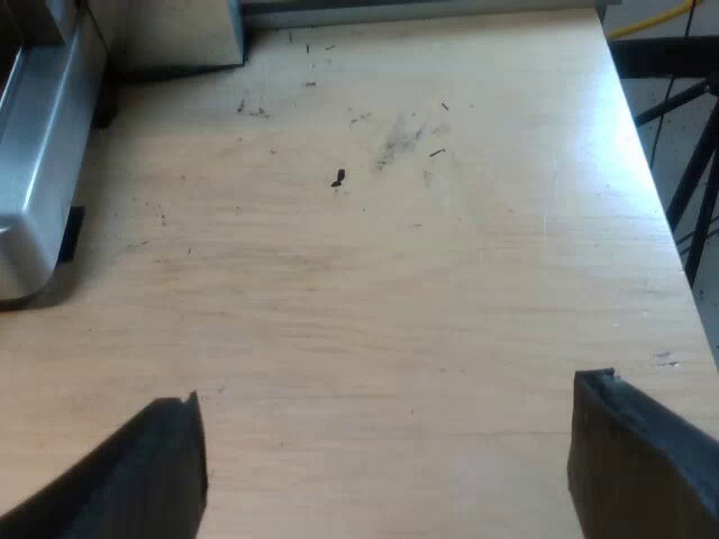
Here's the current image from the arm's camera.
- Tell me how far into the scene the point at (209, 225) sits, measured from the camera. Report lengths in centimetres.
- About 35.8cm
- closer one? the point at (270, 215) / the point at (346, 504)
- The point at (346, 504)
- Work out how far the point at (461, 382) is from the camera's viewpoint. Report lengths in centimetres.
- About 29.9cm
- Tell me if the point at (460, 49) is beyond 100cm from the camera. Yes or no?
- No
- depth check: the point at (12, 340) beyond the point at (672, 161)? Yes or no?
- No
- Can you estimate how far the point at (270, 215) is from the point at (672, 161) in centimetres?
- About 118.1cm
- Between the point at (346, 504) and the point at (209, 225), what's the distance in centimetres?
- About 16.3cm
